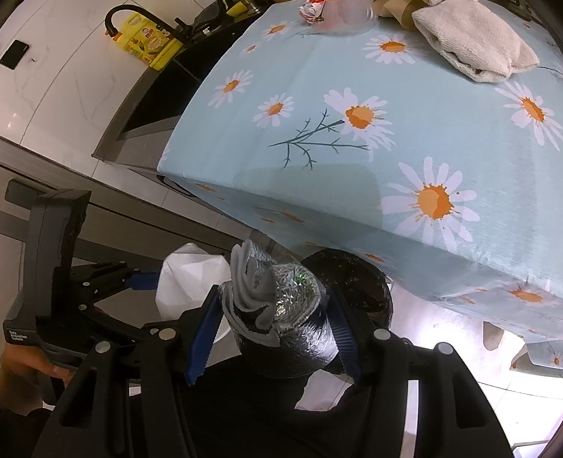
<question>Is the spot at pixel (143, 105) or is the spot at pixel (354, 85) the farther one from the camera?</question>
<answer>spot at pixel (143, 105)</answer>
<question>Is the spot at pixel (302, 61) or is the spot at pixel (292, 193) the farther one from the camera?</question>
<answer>spot at pixel (302, 61)</answer>
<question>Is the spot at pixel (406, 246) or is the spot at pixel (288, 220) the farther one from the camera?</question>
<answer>spot at pixel (288, 220)</answer>
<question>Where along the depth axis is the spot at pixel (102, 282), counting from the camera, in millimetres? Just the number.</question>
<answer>157</answer>
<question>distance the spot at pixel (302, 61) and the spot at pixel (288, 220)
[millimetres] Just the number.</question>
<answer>172</answer>
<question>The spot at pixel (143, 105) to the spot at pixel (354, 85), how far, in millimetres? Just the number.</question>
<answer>650</answer>
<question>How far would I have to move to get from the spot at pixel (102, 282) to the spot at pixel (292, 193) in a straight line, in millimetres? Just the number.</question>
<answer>184</answer>
